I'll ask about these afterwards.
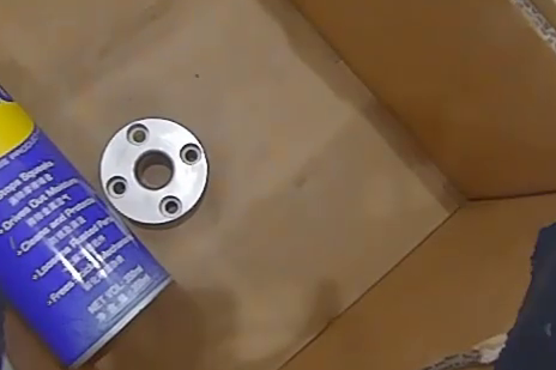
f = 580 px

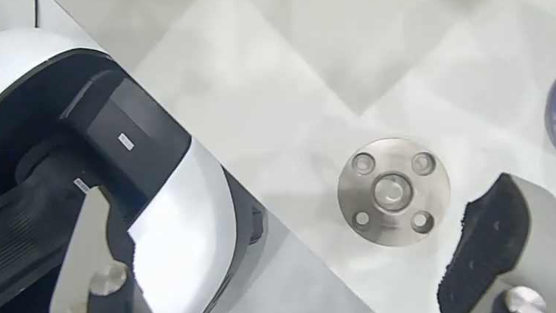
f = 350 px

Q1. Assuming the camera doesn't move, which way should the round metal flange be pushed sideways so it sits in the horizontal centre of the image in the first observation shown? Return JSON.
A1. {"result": "right"}

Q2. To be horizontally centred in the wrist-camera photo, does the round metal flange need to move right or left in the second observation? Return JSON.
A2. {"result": "left"}

